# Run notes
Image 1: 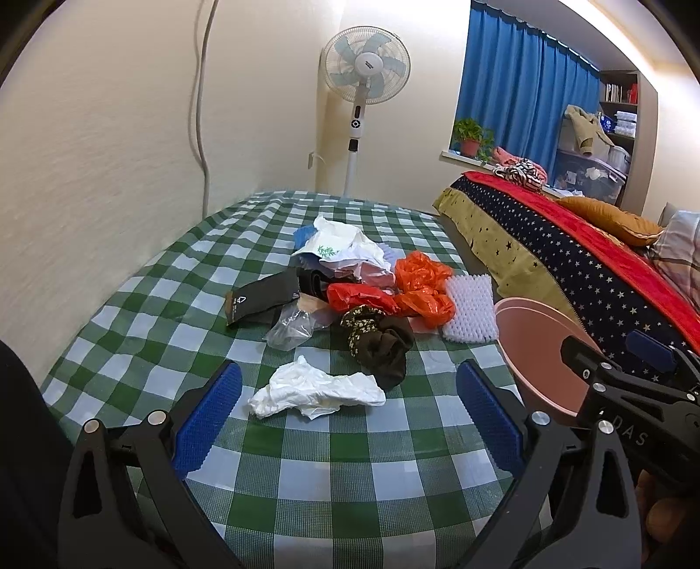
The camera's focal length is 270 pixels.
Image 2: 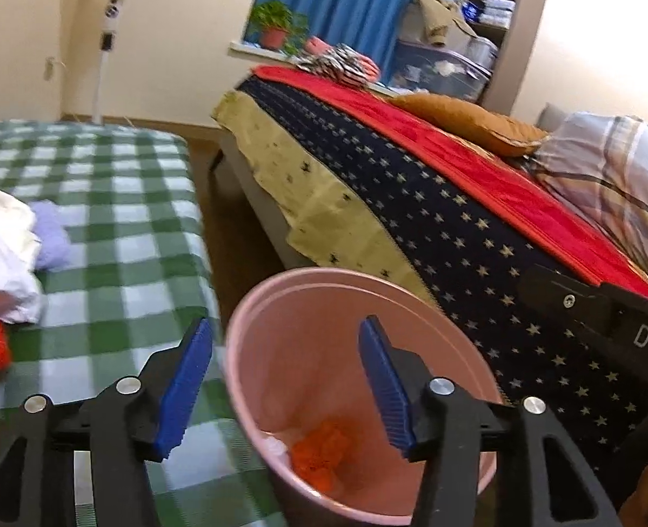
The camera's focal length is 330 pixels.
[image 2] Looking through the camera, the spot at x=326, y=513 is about 14.6 cm away.
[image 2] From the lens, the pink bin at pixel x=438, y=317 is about 33.9 cm away.
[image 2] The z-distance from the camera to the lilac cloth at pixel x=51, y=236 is 19.4 cm.
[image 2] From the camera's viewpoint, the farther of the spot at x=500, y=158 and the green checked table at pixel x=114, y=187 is the spot at x=500, y=158.
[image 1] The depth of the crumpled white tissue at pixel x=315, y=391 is 18.1 cm.
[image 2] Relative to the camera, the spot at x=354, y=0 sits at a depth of 180.2 cm.
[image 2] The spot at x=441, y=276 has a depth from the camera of 34.8 cm.
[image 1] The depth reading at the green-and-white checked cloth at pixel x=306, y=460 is 15.2 cm.
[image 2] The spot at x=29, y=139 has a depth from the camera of 30.7 cm.
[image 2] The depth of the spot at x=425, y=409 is 7.5 cm.
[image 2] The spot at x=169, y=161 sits 37.8 cm from the camera.
